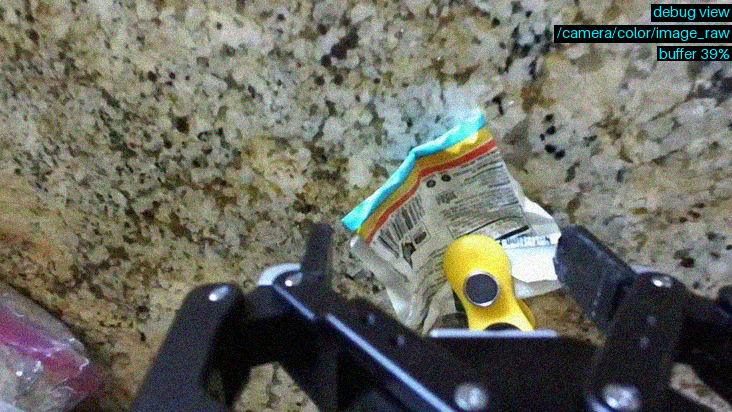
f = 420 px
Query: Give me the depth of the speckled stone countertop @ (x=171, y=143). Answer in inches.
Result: Close to 8.9in.
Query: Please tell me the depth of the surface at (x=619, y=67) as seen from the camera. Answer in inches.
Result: Close to 7.1in.
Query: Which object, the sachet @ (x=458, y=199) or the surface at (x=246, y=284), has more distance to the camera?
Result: The farther one is the surface at (x=246, y=284).
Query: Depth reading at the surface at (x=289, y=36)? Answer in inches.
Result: 7.7in.
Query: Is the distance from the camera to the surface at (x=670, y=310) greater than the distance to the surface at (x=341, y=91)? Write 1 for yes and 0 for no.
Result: 0
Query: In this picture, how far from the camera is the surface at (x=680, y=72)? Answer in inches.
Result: Maybe 7.0in.
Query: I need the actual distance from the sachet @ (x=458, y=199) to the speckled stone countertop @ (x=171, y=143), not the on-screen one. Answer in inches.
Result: That's roughly 6.1in.
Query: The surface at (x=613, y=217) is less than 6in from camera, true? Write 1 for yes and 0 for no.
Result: 0
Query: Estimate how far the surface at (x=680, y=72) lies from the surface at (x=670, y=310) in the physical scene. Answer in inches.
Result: About 5.2in, straight-line.
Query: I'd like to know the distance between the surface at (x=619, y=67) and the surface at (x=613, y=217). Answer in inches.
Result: Looks like 2.8in.
